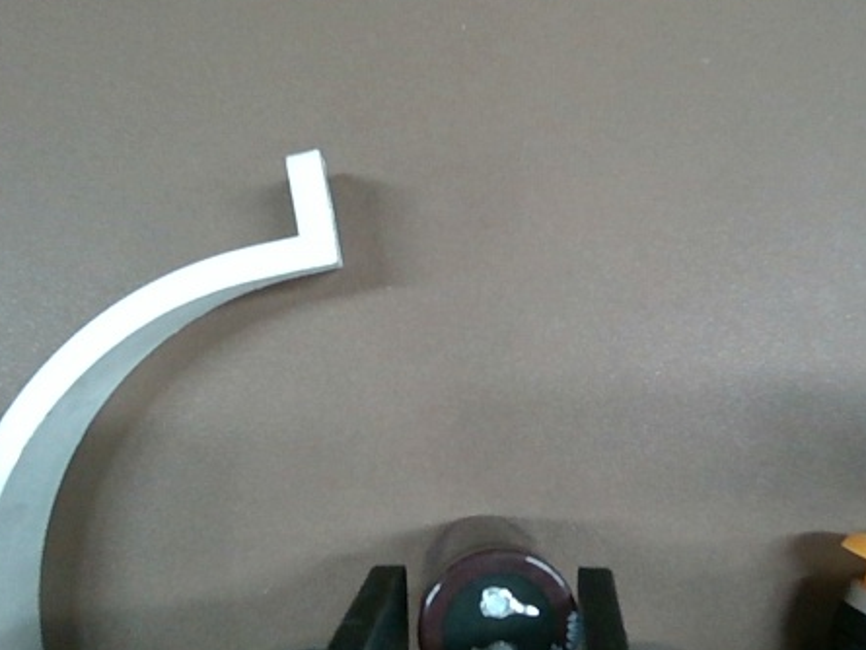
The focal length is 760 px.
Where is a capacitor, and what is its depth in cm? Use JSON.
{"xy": [499, 615], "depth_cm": 13.9}
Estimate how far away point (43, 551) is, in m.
0.166
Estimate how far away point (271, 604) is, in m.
0.174
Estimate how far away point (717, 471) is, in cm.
19.0
